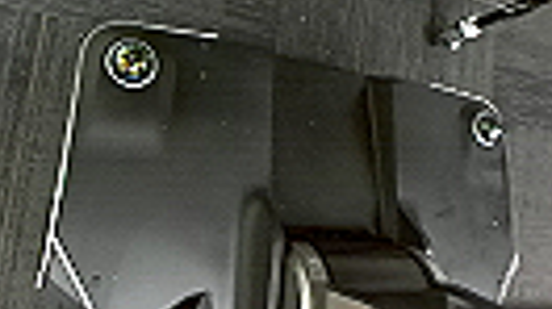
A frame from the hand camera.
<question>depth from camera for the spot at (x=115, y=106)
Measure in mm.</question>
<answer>Approx. 393 millimetres.</answer>
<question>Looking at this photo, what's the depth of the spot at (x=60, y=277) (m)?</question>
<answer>Approx. 0.356 metres.</answer>
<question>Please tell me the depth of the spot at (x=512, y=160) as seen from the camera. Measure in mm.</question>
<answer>Approx. 1041 millimetres.</answer>
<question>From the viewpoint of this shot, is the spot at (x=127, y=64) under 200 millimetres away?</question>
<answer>No.</answer>
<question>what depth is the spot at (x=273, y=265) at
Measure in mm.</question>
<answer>Approx. 392 millimetres.</answer>
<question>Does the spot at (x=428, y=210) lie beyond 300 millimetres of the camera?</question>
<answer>Yes.</answer>
